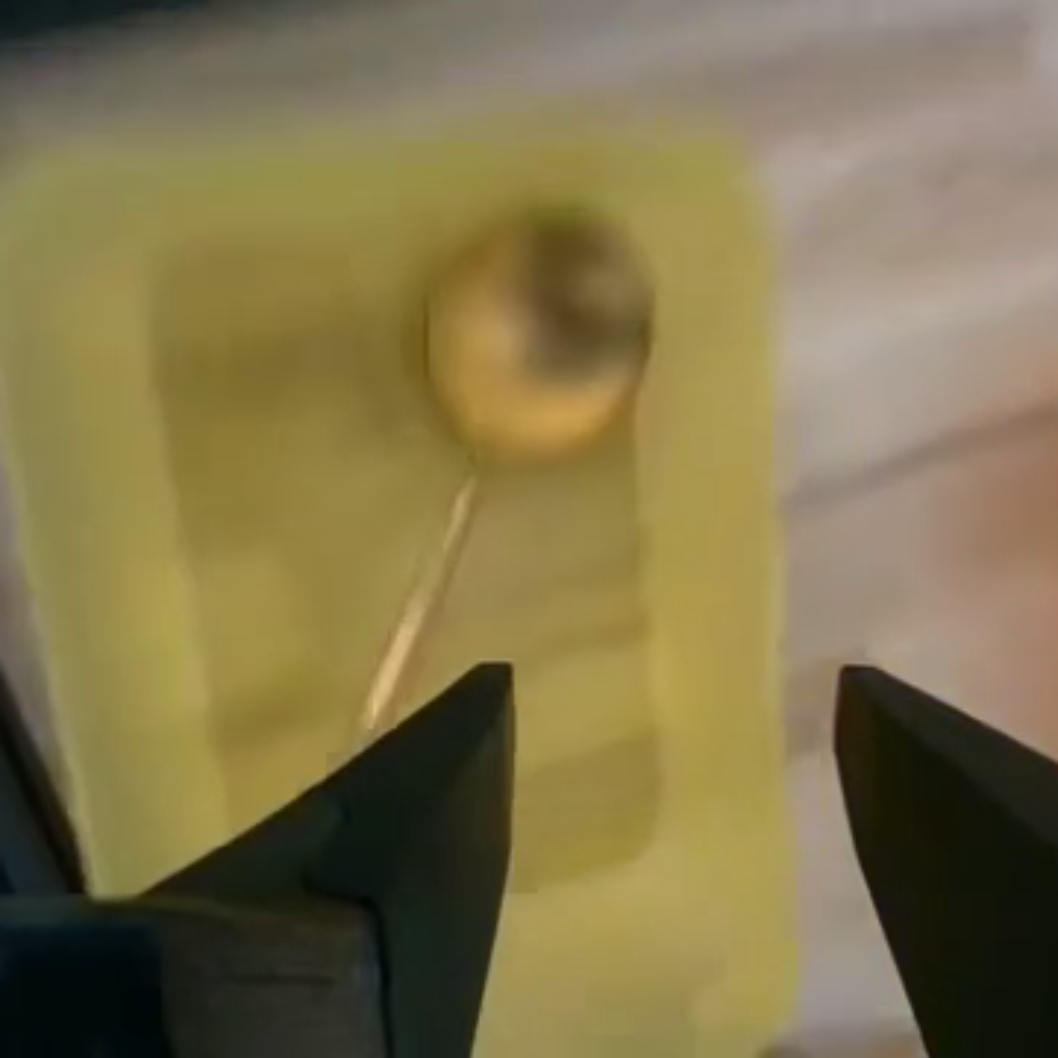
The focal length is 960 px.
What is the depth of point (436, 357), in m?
0.22
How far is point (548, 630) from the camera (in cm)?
23.8
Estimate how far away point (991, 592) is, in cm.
26.2
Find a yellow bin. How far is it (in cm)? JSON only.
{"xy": [57, 442], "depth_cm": 20.6}
